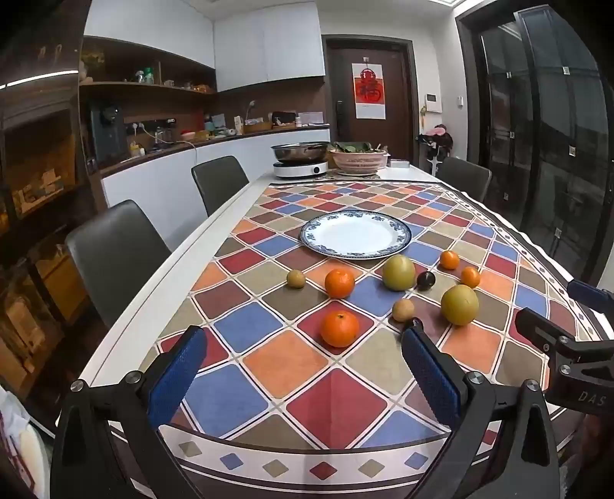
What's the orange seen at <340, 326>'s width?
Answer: Roughly 39 mm
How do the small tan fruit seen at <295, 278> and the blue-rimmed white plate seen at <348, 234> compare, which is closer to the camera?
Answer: The small tan fruit
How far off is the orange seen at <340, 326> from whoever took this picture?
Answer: Roughly 228 mm
